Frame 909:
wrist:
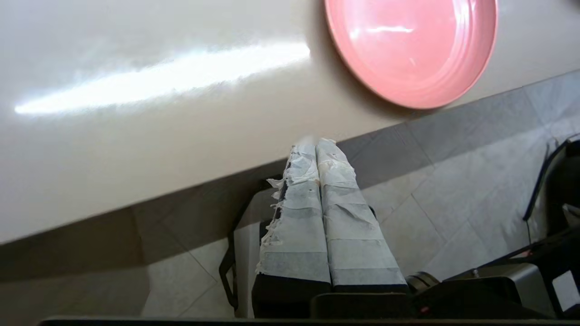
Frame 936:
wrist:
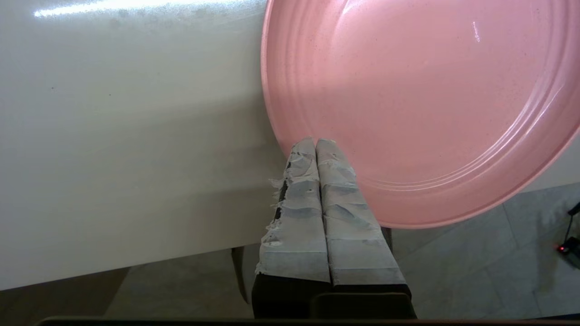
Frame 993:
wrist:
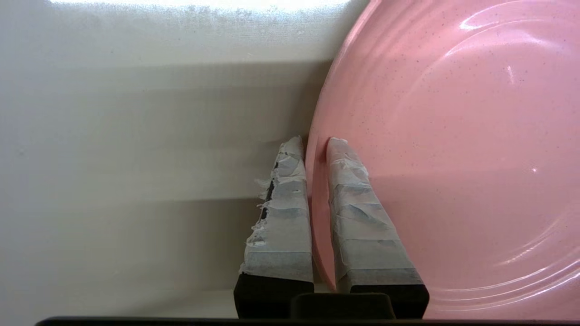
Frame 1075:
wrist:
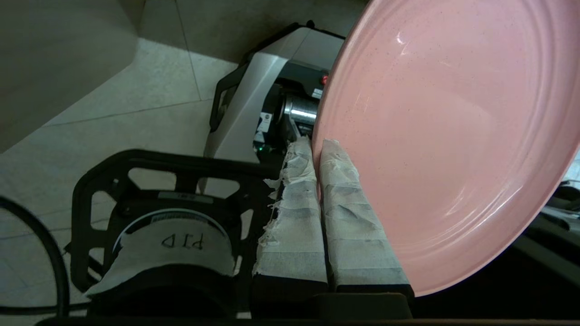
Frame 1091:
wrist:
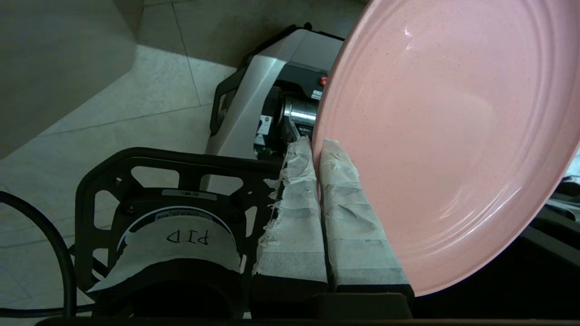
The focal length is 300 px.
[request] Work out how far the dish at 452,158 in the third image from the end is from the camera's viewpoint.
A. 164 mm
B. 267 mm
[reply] A
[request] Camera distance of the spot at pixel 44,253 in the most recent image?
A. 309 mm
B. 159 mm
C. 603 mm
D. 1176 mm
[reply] D
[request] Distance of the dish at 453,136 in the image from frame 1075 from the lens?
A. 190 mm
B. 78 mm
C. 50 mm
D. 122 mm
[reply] A
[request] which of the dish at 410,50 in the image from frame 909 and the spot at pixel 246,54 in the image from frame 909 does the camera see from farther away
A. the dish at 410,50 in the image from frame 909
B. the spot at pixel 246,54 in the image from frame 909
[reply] A
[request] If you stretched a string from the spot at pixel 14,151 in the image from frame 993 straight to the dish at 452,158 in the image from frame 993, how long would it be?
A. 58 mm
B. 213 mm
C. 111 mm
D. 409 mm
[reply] B
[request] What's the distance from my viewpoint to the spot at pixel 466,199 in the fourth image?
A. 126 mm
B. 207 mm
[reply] B
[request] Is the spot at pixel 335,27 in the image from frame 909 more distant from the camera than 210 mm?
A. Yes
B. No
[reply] A
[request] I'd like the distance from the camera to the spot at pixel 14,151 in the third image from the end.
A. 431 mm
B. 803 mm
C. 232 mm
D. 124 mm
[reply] D
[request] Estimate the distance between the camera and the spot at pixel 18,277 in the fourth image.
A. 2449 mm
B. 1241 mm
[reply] B
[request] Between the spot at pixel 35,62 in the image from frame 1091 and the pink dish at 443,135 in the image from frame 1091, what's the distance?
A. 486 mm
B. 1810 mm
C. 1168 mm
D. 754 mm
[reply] A
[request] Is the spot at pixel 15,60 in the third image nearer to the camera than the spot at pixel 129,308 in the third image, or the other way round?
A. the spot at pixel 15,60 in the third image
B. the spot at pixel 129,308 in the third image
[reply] A
